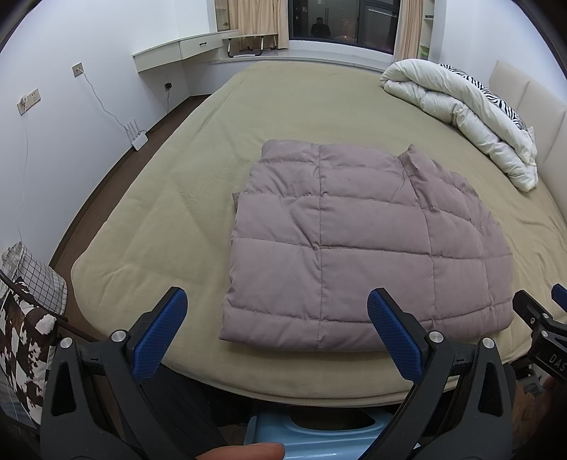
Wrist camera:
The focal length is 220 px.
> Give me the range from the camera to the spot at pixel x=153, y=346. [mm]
67 millimetres
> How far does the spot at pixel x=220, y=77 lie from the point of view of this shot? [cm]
172.6 centimetres
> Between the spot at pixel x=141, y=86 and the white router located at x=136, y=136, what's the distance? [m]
0.474 metres
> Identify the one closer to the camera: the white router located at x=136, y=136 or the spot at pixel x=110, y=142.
The spot at pixel x=110, y=142
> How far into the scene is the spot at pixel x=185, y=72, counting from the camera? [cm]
165.5 centimetres
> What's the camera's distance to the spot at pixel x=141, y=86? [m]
1.299 metres
